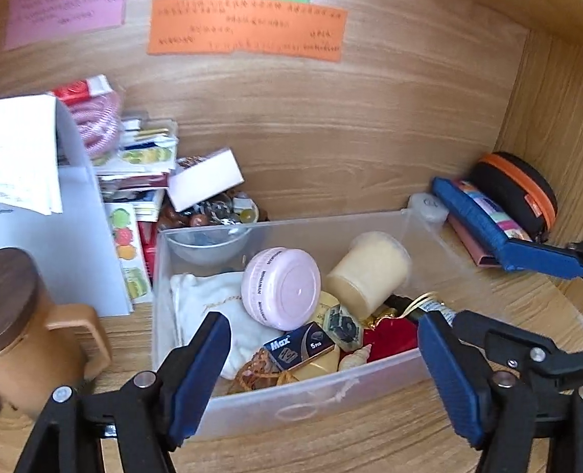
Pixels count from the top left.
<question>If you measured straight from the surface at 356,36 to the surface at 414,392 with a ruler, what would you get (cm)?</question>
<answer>36.9</answer>
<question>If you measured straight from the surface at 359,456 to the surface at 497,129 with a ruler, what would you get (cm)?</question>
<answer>51.6</answer>
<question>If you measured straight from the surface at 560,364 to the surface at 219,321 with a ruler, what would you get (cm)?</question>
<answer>13.7</answer>
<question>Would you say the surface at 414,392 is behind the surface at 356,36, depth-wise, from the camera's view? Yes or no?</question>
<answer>No</answer>
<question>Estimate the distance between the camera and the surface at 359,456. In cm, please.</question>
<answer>18.4</answer>
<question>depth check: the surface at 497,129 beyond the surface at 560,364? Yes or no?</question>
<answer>Yes</answer>
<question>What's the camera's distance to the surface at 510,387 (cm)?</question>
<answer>5.9</answer>
